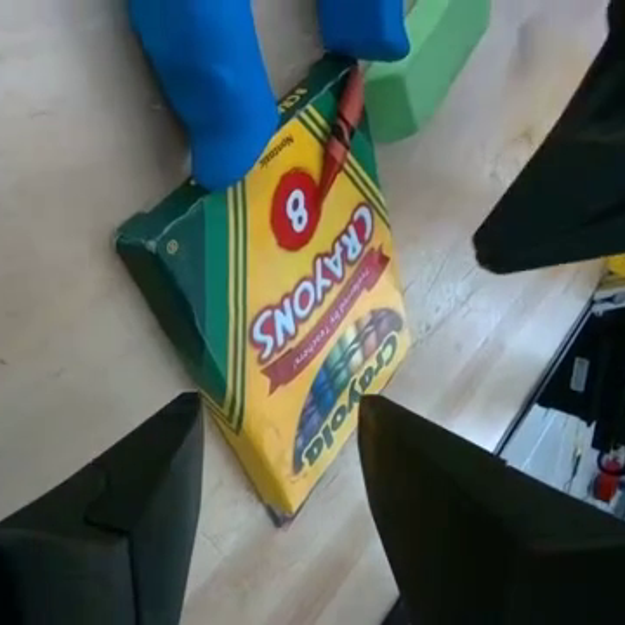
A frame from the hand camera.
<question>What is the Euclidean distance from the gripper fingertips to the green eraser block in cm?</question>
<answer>9</answer>
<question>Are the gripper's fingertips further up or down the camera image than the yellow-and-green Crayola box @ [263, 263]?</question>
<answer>down</answer>
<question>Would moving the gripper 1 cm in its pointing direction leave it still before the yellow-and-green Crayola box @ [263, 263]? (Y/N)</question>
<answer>Y</answer>
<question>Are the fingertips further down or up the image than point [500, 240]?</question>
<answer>down</answer>
